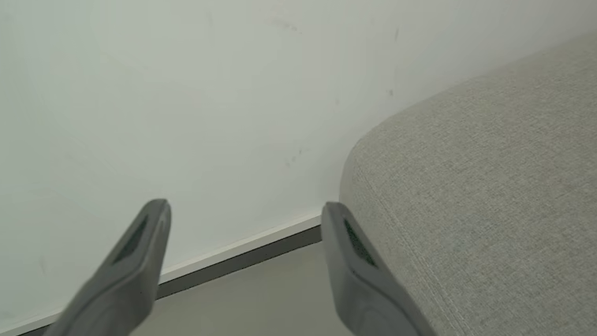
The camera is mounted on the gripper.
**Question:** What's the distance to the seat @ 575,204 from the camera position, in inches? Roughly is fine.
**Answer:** 10 inches.

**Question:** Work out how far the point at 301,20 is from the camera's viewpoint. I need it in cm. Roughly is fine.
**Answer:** 60 centimetres.

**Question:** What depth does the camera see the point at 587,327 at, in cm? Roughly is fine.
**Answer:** 20 centimetres.

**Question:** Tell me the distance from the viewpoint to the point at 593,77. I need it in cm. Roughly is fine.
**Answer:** 34 centimetres.

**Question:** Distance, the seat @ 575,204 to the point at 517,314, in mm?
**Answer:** 81 millimetres.

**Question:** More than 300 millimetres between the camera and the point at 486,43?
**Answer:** Yes.

